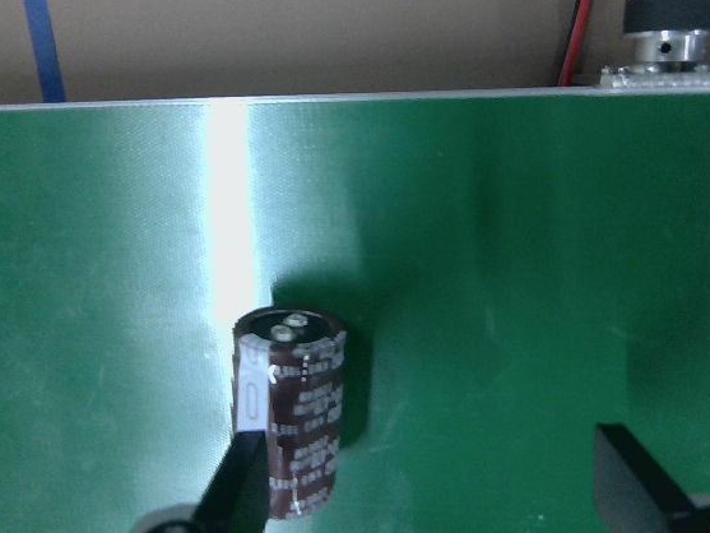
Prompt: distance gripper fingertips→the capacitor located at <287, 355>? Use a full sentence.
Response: The distance from the fingertips to the capacitor located at <287, 355> is 1.8 inches.

